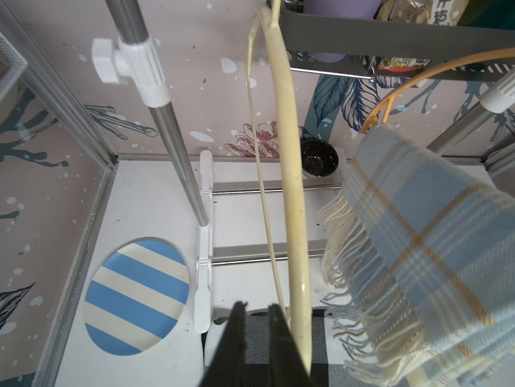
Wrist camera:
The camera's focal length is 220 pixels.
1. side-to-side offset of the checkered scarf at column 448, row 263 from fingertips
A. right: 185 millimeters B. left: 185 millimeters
A
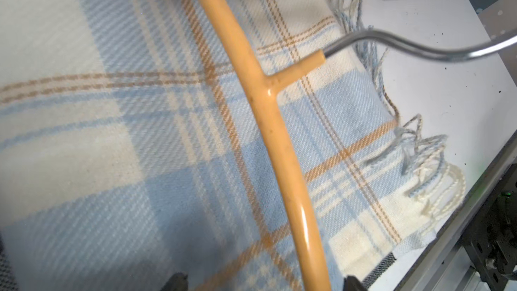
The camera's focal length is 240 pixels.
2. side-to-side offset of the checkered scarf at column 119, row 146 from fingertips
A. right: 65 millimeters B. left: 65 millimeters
B
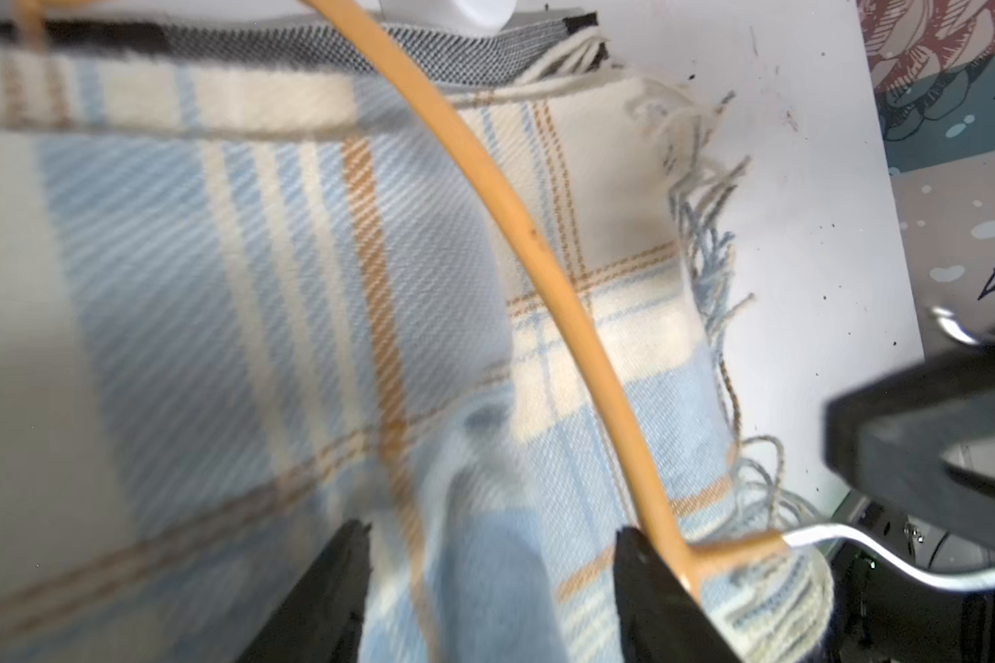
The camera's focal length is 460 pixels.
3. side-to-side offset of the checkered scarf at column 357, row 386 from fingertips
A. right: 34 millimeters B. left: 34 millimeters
B
